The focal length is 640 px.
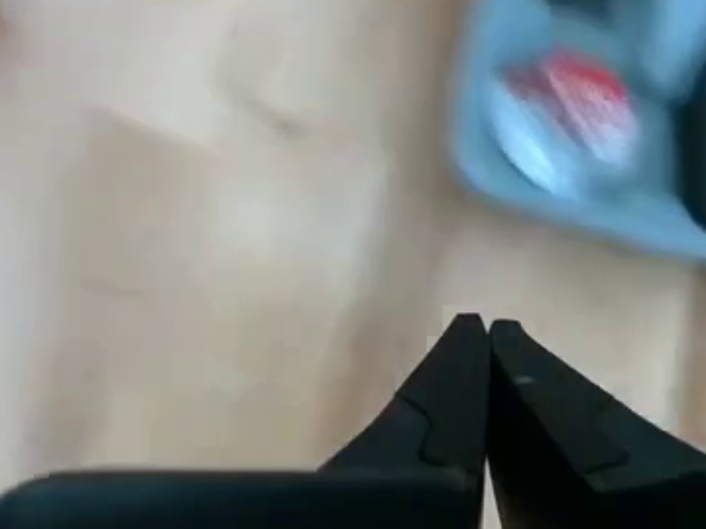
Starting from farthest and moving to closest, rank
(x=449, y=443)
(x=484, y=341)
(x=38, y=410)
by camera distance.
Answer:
(x=38, y=410) > (x=484, y=341) > (x=449, y=443)

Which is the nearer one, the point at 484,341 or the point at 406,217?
the point at 484,341

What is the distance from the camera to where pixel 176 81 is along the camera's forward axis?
0.15 metres

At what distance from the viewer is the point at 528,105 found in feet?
0.47

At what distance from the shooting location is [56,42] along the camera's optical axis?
5.72 inches

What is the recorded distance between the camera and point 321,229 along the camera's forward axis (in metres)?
0.15

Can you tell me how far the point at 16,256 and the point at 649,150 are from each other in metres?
0.14

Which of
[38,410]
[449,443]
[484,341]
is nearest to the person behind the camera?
[449,443]

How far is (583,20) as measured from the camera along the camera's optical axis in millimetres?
149

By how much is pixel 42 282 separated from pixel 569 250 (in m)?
0.12

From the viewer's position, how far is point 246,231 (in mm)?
147

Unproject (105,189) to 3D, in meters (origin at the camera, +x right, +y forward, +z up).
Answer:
(-0.053, 0.144, 0.016)

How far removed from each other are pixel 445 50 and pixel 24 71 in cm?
9.5

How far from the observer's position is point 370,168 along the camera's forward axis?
0.15m

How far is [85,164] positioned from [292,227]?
46mm

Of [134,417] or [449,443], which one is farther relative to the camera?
[134,417]

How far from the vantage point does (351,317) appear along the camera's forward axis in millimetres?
148

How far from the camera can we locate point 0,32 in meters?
0.14

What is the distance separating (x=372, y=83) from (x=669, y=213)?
3.03 inches

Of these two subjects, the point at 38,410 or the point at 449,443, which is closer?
the point at 449,443

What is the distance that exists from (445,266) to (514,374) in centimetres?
7.3

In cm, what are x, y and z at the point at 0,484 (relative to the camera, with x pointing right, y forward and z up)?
(-6.9, 13.7, -4.4)

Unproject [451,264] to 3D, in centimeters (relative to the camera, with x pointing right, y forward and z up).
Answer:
(2.4, 15.2, 0.0)
